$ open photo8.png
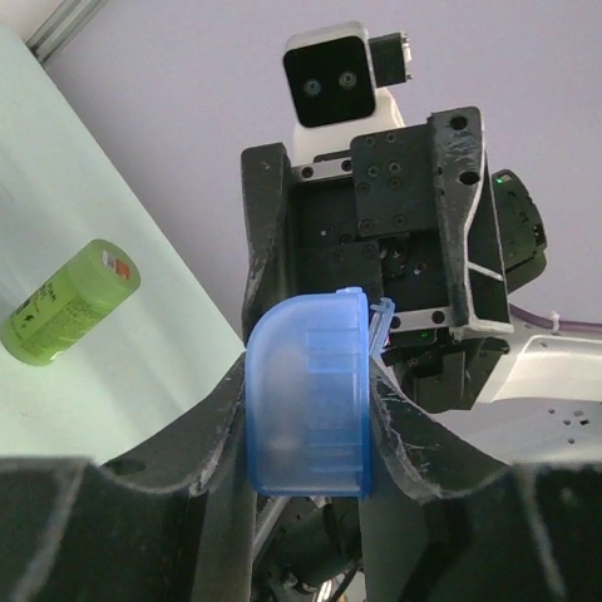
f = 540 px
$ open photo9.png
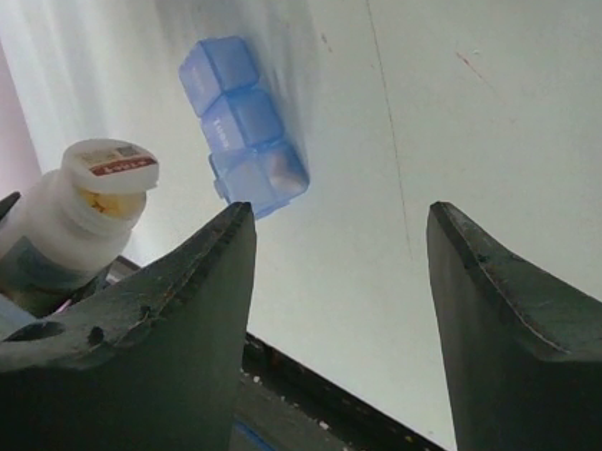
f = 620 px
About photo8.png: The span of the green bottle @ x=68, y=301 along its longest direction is 115 mm.
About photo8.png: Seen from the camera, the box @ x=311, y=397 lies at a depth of 103 mm.
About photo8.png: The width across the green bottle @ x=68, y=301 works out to 49 mm.
